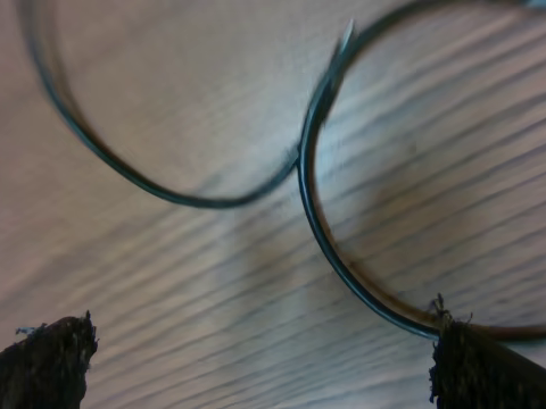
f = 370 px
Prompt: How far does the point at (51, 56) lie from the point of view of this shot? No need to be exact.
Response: ~20 centimeters

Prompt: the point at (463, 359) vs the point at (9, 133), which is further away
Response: the point at (9, 133)

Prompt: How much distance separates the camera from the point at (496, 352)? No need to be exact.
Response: ~7 centimeters

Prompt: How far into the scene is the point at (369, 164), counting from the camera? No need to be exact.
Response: ~17 centimeters

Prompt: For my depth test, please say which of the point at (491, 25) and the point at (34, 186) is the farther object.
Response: the point at (34, 186)

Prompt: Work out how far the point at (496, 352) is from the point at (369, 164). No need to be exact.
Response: ~10 centimeters

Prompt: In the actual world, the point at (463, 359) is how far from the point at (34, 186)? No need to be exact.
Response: ~22 centimeters

